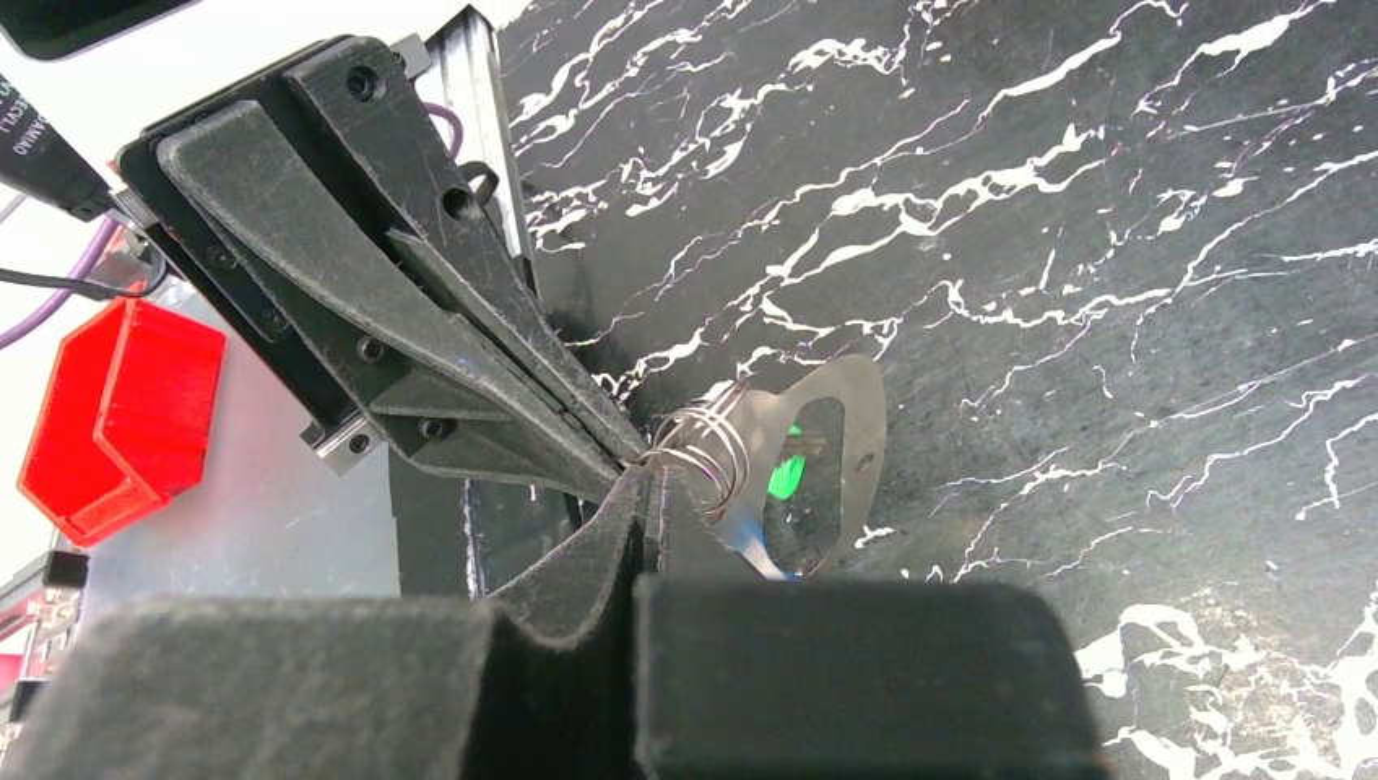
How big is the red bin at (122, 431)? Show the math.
Physical size ≈ 19.5 cm
Edges: (89, 545), (162, 309)
Size in pixels = sqrt((162 - 89)^2 + (545 - 309)^2) = 247 px
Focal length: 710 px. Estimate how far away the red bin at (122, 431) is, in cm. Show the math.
Distance from the camera = focal length * physical size / size in pixels = 710 * 19.5 / 247 = 56.1 cm
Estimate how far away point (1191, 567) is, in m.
0.224
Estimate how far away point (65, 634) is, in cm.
58.5
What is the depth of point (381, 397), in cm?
18.6
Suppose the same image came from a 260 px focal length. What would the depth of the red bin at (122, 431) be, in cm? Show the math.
Distance from the camera = focal length * physical size / size in pixels = 260 * 19.5 / 247 = 20.5 cm
